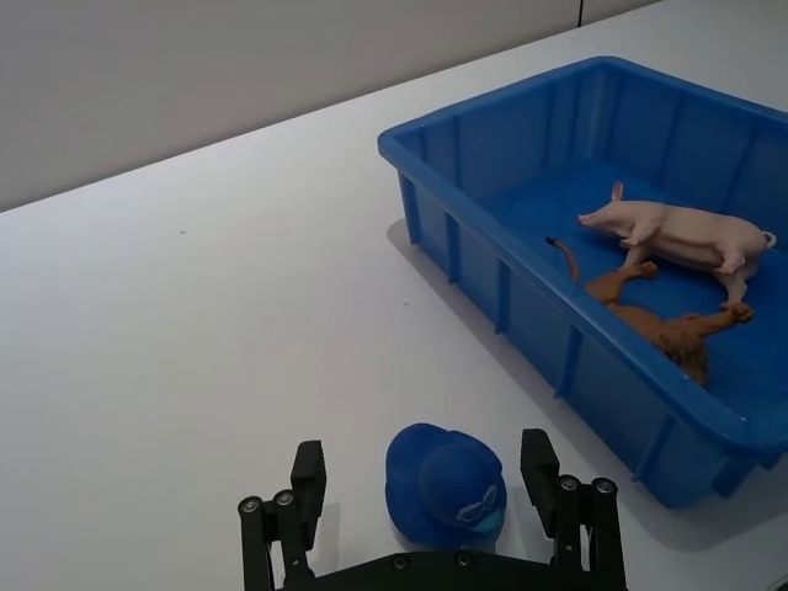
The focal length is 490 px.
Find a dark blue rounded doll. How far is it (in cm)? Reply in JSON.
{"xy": [446, 483], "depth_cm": 15.9}
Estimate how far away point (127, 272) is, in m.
0.322
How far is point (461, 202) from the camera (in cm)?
21.4
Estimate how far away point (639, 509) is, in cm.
18.3
